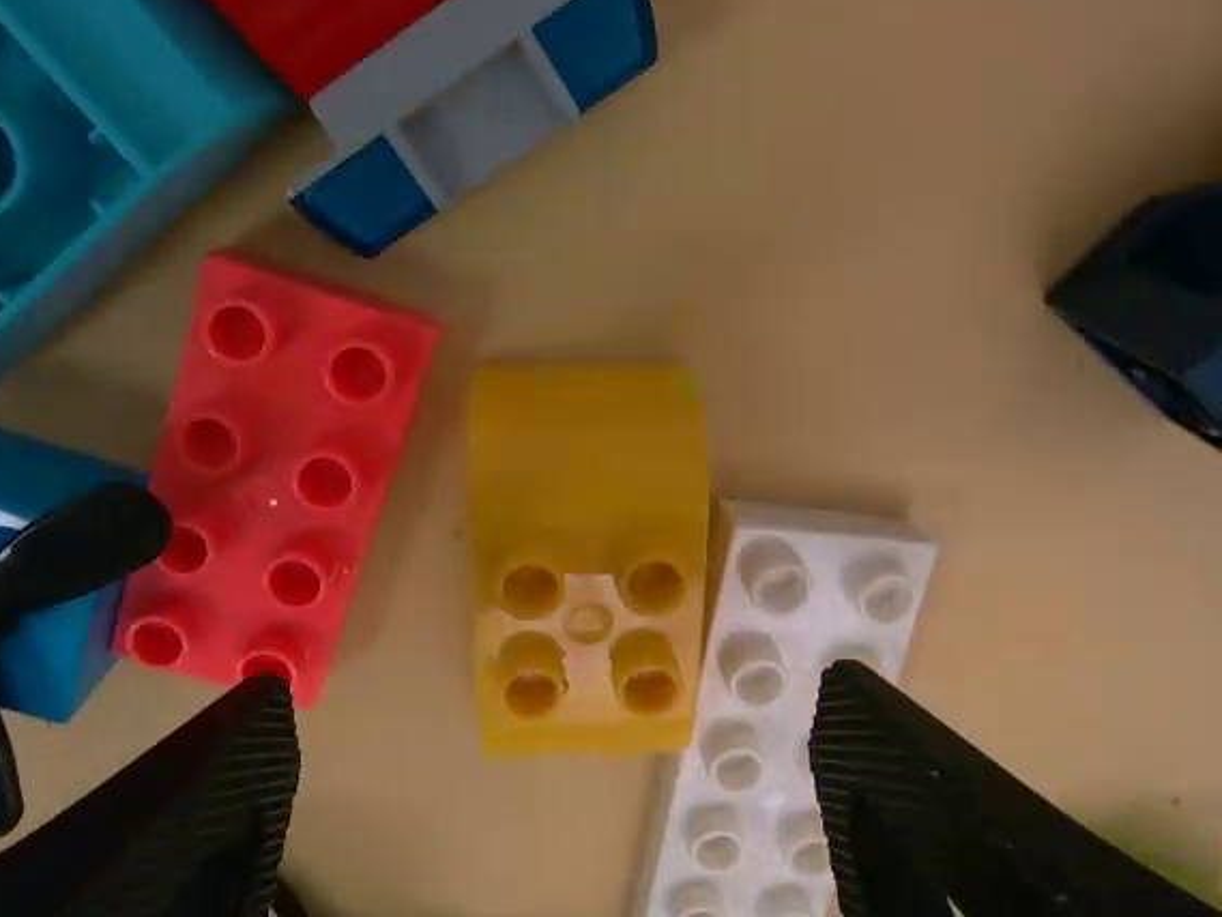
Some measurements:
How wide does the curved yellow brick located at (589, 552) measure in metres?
0.032
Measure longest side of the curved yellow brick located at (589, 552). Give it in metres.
0.059
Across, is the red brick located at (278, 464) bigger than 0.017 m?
Yes
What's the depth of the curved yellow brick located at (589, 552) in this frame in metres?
0.113
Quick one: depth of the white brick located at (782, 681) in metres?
0.129
